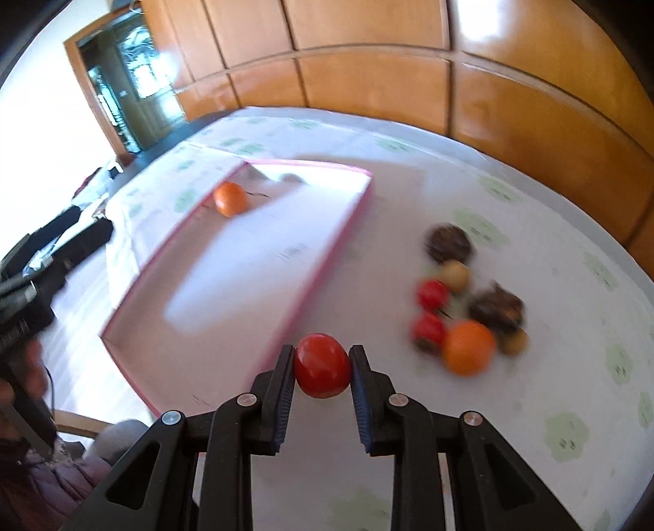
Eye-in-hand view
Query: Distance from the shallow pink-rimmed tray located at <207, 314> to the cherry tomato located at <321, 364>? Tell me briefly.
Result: Around 153 mm, point to point.
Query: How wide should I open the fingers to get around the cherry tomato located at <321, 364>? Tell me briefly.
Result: Around 25 mm across.
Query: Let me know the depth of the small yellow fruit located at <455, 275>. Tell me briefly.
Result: About 184 mm.
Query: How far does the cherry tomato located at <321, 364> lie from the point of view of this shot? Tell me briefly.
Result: Looks like 104 mm.
